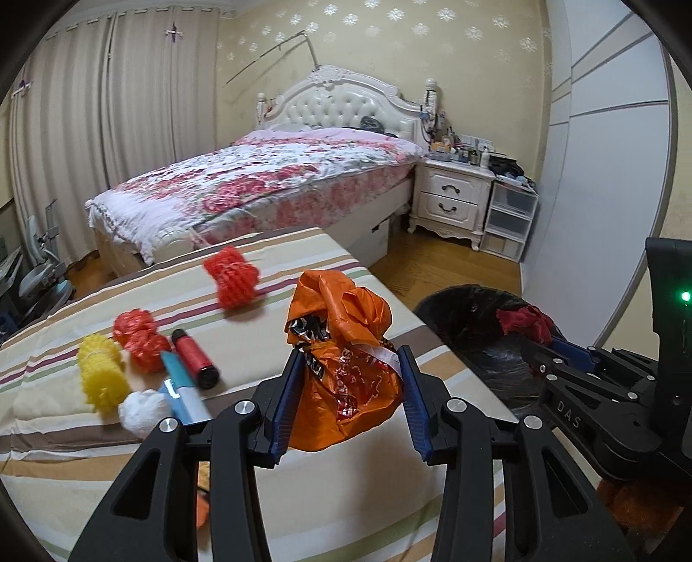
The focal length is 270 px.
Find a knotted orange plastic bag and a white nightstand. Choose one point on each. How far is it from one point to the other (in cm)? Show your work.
Knotted orange plastic bag: pixel (342, 350), depth ≈ 10.6 cm
White nightstand: pixel (452, 197), depth ≈ 160.0 cm
Gap across the image ≈ 94.0 cm
Depth gap = 160.0 − 10.6 = 149.4 cm
Total distance = √(gap across the image² + depth gap²) = √(94.0² + 149.4²) = 176.5 cm
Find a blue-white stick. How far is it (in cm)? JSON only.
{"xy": [184, 391], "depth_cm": 16.6}
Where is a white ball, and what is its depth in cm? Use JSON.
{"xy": [143, 411], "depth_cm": 12.8}
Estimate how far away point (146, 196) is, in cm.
71.3
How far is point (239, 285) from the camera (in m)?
0.253
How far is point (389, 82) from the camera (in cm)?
170.0
